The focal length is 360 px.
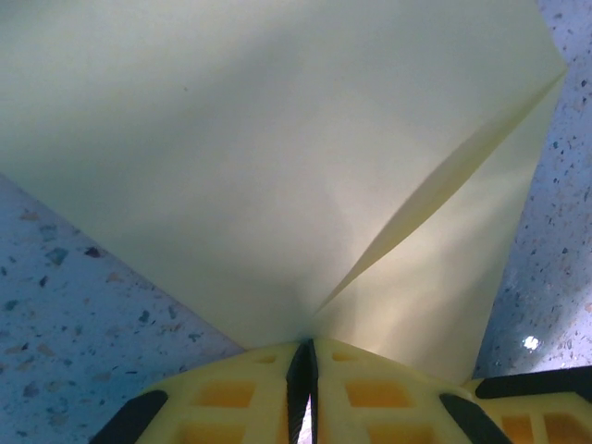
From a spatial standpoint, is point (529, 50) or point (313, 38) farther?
point (529, 50)

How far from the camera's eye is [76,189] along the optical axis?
6.3 cm

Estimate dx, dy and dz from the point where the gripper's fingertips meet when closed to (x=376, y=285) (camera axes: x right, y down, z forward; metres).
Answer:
(0.020, -0.018, 0.001)

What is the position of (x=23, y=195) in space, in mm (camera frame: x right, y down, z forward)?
(-46, -4, 61)

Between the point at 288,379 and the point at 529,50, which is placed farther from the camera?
the point at 529,50

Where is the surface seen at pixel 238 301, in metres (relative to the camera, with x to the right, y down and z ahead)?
(-0.013, 0.018, 0.080)

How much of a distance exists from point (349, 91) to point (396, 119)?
15mm

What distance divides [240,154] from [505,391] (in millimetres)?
97

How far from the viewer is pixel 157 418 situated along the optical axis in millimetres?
56

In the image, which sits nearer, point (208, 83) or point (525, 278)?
point (208, 83)

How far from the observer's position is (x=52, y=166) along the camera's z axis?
6.1 centimetres

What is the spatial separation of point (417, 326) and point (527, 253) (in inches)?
1.96

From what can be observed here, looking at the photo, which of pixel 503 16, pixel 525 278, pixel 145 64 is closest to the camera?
pixel 145 64

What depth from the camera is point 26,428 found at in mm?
69

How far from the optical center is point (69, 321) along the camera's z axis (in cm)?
6.8

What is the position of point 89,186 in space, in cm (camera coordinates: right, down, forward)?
(-3.7, -0.6, 6.4)

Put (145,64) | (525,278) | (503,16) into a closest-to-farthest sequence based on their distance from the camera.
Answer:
(145,64)
(503,16)
(525,278)

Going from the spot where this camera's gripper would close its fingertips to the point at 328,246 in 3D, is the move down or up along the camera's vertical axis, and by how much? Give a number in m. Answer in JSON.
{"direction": "up", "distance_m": 0.028}

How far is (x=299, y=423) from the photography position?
0.08 m

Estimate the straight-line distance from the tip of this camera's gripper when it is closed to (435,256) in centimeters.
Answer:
4.6

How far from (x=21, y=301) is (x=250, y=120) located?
0.05m

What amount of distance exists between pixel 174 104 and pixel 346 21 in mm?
40

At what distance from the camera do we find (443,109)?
9.1cm

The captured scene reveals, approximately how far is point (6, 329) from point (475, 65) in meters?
0.12

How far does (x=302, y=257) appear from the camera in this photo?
8.4 centimetres

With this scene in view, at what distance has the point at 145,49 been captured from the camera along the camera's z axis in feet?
0.21

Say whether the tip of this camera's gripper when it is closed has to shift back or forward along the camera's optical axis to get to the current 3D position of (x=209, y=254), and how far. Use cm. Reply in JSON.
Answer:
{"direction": "back", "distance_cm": 1.7}
